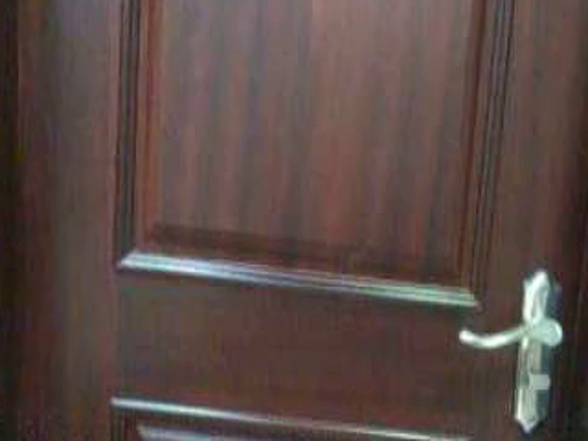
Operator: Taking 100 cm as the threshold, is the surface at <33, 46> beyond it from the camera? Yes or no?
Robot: no
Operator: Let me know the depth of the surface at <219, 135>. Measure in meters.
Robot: Somewhere near 0.739 m.
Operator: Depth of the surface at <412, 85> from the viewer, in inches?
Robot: Roughly 28.2 in.
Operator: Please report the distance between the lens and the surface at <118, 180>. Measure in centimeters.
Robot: The surface at <118, 180> sits about 74.6 cm away.
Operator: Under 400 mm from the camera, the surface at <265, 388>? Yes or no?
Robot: no
